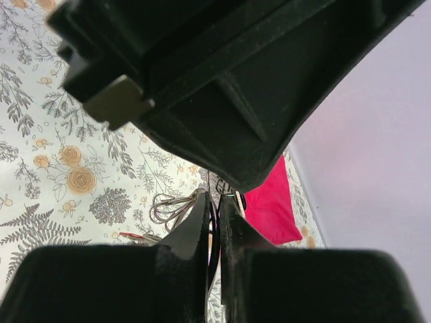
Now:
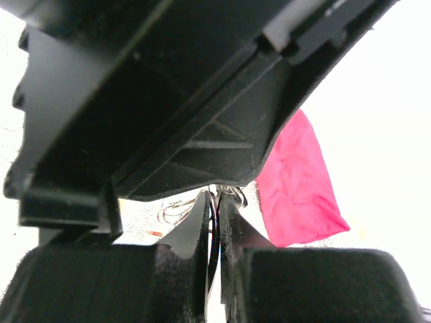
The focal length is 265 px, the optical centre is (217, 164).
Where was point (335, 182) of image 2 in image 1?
[293, 194]
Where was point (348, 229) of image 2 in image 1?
[300, 238]
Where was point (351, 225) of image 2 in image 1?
[303, 236]
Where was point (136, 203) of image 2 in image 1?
[104, 185]
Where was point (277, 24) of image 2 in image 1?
out of view
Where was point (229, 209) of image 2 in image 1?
on the gripper
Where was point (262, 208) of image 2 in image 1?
hidden
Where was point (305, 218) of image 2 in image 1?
[263, 223]
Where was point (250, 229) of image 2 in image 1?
on the gripper
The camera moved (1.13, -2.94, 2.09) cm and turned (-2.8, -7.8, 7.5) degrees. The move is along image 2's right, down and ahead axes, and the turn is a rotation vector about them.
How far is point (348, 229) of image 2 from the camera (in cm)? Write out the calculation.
Same point in image 1: (300, 238)
Lens distortion: small
Corrected for the turn = (300, 238) rotated by (2.8, 7.8, -7.5) degrees = (349, 214)
Parallax in y = 214 - 229 = -15 px
Pixels from centre = 214 - 164 = 50 px
Depth = (focal length * move down - pixels from centre * move ahead) / parallax = (265 * (-2.94) - 50 * 2.09) / (-15) = (-779.1 - 104.5) / (-15) = -883.6 / (-15) = 58.9 cm
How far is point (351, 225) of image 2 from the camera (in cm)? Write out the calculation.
Same point in image 1: (303, 236)
Lens distortion: small
Corrected for the turn = (303, 236) rotated by (2.8, 7.8, -7.5) degrees = (352, 211)
Parallax in y = 211 - 225 = -14 px
Pixels from centre = 211 - 164 = 47 px
Depth = (focal length * move down - pixels from centre * move ahead) / parallax = (265 * (-2.94) - 47 * 2.09) / (-14) = (-779.1 - 98.23) / (-14) = -877.33 / (-14) = 62.7 cm
